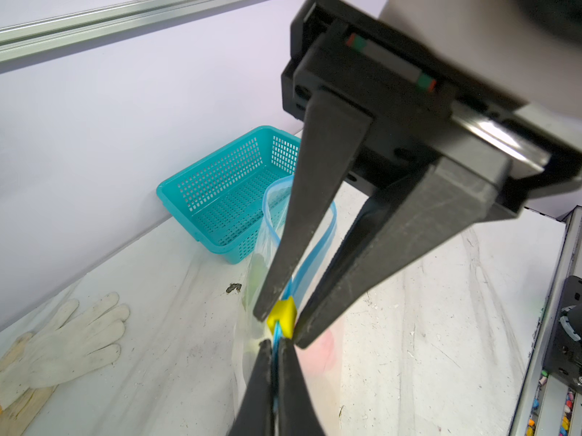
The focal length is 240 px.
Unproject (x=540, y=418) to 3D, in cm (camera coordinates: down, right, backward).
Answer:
(25.6, 33.9, -35.9)

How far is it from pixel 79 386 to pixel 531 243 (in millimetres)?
879

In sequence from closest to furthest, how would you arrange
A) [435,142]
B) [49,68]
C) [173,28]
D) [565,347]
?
[435,142]
[49,68]
[565,347]
[173,28]

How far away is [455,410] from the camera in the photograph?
0.361 m

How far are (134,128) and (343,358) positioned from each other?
56.7cm

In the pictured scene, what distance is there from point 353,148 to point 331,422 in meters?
0.402

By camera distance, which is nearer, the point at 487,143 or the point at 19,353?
the point at 487,143

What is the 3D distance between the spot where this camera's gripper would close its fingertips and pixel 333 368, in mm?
355

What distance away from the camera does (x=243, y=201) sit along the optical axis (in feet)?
2.120

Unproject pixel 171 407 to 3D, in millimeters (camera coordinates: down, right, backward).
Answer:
(269, -182, -368)

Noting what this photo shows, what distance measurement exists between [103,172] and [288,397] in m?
0.584

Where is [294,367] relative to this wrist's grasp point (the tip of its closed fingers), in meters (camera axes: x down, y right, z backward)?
(-0.006, 0.007, 0.017)

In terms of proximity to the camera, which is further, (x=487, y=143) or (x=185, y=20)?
(x=185, y=20)

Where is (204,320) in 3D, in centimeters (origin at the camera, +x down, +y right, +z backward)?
(17.7, -16.2, -45.1)

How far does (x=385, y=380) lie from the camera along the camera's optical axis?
1.264ft

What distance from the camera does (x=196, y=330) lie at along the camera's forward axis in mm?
440

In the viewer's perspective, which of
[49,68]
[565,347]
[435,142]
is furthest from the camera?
[565,347]

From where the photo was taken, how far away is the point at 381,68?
0.255 feet

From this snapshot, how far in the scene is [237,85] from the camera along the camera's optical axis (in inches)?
24.47

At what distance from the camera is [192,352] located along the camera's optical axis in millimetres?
416

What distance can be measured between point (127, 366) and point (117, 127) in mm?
412

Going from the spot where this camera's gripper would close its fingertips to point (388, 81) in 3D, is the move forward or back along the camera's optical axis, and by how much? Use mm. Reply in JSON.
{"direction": "back", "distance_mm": 17}

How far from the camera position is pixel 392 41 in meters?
0.078

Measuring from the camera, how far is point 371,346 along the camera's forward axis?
16.41 inches

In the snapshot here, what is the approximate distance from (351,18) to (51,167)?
569 mm

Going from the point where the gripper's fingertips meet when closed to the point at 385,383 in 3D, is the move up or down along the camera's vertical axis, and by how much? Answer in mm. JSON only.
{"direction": "down", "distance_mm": 184}

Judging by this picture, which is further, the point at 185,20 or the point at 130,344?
the point at 185,20
